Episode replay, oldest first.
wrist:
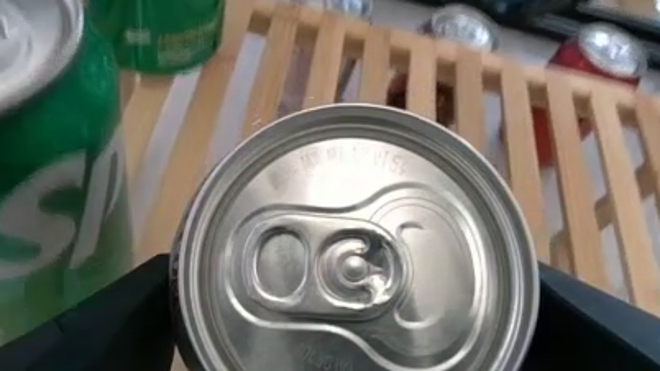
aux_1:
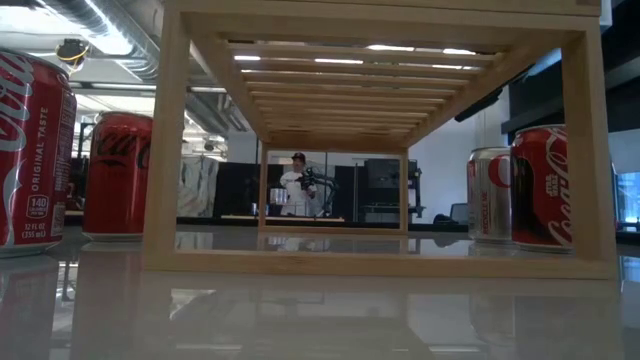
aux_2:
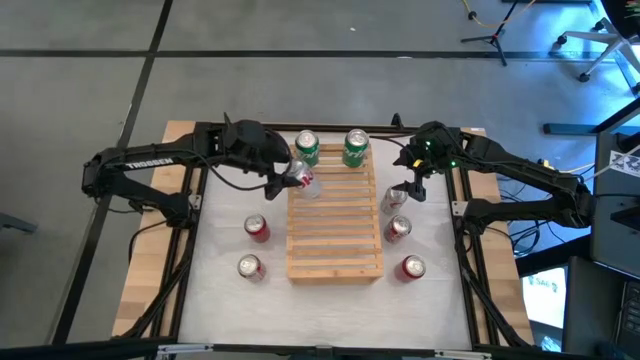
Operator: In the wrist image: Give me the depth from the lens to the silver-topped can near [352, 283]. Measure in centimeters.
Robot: 8.5
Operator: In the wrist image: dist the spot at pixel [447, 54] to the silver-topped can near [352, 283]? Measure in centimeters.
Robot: 26.4
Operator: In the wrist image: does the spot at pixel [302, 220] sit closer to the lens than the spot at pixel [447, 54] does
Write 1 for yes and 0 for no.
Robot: 1
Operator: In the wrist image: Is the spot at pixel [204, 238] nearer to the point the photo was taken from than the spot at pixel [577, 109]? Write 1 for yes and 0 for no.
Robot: 1
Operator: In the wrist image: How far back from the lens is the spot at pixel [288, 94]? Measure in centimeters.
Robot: 28.6
